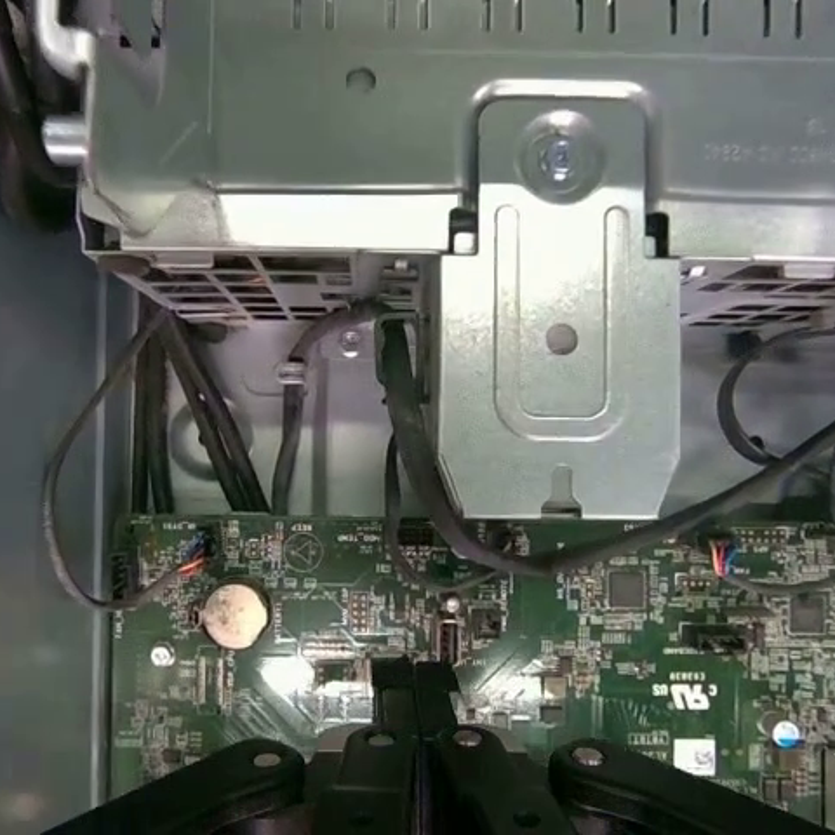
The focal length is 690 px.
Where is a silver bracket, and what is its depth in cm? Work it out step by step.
Pixel: (557, 355)
Edge pixels: (557, 82), (557, 512)
Span in the image = 512 - 82 = 430 px
Physical span ≈ 8.8 cm
Depth = focal length · physical span / span in the image = 690 · 8.8 / 430 = 14.1 cm
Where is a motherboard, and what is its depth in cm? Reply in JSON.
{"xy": [635, 651], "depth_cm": 22.0}
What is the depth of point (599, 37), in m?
0.140
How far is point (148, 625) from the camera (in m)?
0.220
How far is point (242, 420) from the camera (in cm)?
23.7
